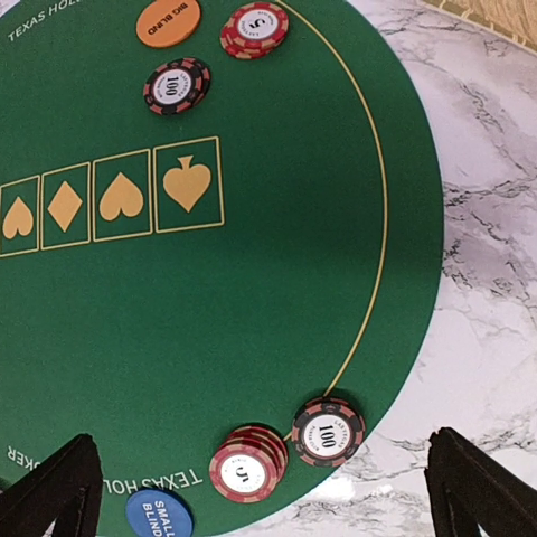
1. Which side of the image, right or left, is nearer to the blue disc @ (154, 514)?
left
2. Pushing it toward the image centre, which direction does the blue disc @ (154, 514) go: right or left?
right
